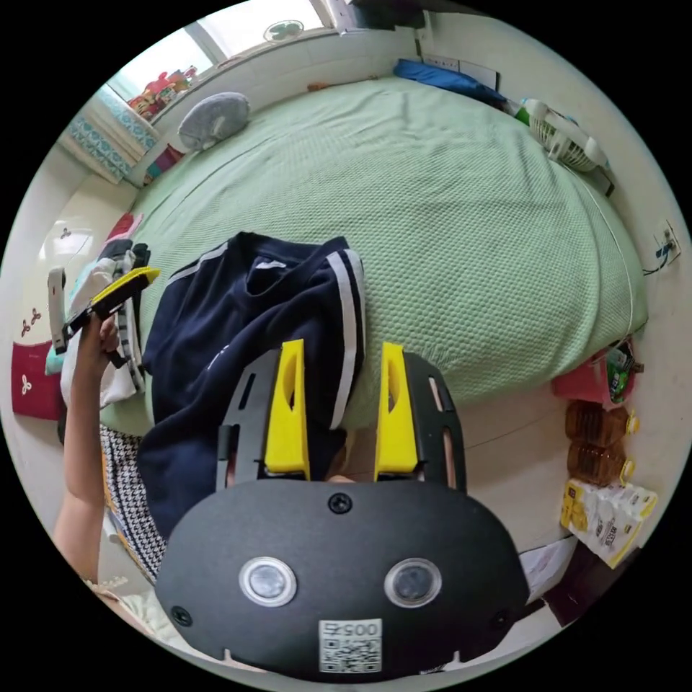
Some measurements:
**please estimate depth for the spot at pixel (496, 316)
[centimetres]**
Approximately 20.4cm

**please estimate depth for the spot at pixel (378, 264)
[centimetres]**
Approximately 23.0cm

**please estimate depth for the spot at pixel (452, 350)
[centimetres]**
Approximately 21.0cm

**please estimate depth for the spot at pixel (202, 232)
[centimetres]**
Approximately 33.0cm

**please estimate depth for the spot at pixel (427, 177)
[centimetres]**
Approximately 24.0cm

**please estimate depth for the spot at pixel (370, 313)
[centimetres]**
Approximately 22.3cm

